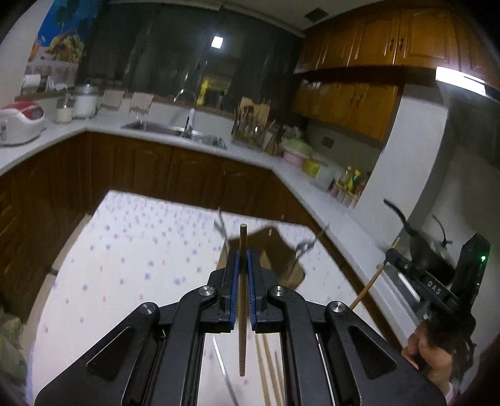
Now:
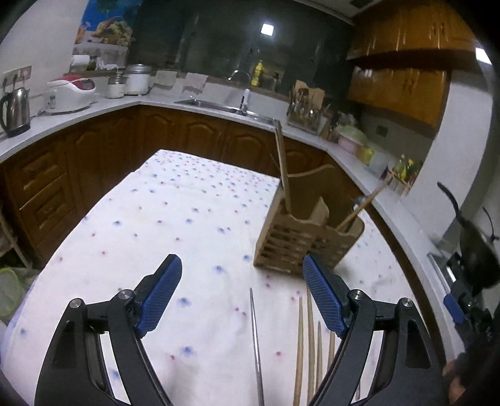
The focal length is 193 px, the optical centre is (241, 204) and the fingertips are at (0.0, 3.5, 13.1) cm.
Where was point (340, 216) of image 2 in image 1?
[282, 266]
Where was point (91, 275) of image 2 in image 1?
[78, 343]
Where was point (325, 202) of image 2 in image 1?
[267, 254]
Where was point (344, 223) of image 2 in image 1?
[286, 272]
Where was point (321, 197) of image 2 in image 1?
[264, 250]
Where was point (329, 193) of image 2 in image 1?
[270, 247]
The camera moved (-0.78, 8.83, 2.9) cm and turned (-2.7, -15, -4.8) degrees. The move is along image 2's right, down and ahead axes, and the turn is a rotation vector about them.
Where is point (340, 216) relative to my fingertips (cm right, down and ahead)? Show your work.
In image 1: (282, 266)
Lens distortion: small
Without the rotation = (282, 266) rotated by (2.7, 15, 4.8) degrees = (332, 267)
Shift in y = 267 − 216 = 51 px
Pixels from centre = 267 − 204 = 63 px
Depth = (focal length × move down − pixels from centre × move ahead) / shift = (193 × 8.83 − 63 × 2.9) / 51 = (1704.19 − 182.7) / 51 = 1521.49 / 51 = 29.8 cm
Right of the camera ≈ 17.0 cm
Down from the camera ≈ 2.1 cm
From the fingertips = (right, down, depth) − fingertips = (17.0, 2.1, 29.8) − (0.0, 3.5, 13.1) = (17.0, -1.4, 16.7) cm
Between the fingers? no
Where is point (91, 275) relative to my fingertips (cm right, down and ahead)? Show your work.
In image 1: (78, 343)
Lens distortion: too large to triangulate
Depth by eye ≈ 20.3 cm
Right of the camera ≈ -21.9 cm
Down from the camera ≈ 10.4 cm
From the fingertips = (right, down, depth) − fingertips = (-21.9, 10.4, 20.3) − (0.0, 3.5, 13.1) = (-21.9, 6.9, 7.2) cm
Between the fingers? no
